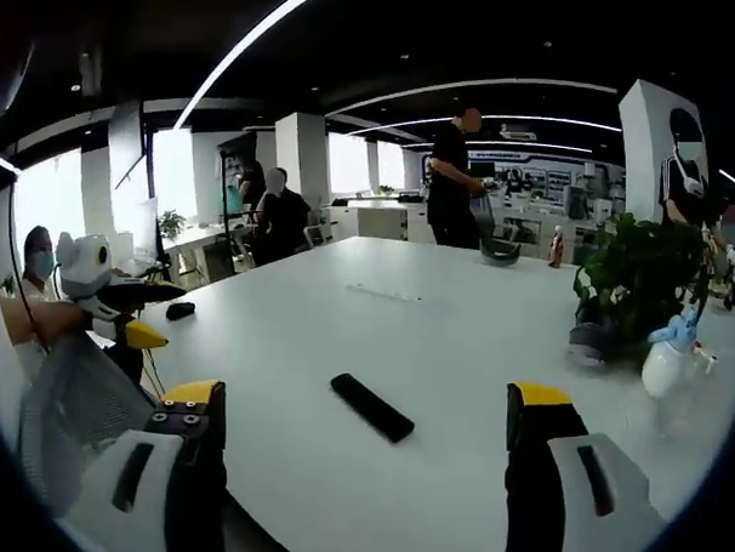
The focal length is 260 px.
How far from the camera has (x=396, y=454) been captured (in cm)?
25.4

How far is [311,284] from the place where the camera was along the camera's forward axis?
2.600ft

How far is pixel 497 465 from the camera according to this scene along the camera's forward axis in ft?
0.690

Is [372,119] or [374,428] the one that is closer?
[374,428]

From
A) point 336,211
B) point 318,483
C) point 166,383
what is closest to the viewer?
point 318,483

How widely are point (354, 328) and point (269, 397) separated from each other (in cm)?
24.4

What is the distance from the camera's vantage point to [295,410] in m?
0.327

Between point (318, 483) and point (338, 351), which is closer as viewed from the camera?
point (318, 483)

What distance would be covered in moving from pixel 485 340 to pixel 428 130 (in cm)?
606.0

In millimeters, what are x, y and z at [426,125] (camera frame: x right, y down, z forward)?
(1358, -3451, 5054)

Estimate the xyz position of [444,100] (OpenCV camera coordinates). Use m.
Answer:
(1.353, -3.067, 3.562)

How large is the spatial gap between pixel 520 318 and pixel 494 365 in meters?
0.194

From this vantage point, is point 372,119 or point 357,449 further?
point 372,119

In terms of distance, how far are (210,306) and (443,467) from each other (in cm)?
72.0

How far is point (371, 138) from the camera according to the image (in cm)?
538.4

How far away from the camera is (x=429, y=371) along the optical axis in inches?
15.51

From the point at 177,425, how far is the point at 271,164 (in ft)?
17.748

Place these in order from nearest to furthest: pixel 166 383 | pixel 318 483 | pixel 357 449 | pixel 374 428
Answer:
pixel 318 483 < pixel 357 449 < pixel 374 428 < pixel 166 383

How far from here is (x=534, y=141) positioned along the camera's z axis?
13.747 feet

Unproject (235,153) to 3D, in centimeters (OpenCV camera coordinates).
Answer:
(-110.7, -102.7, 177.2)

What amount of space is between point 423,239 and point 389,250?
1.829m

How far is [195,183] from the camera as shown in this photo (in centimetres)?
364.0

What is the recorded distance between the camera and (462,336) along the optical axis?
0.478 m
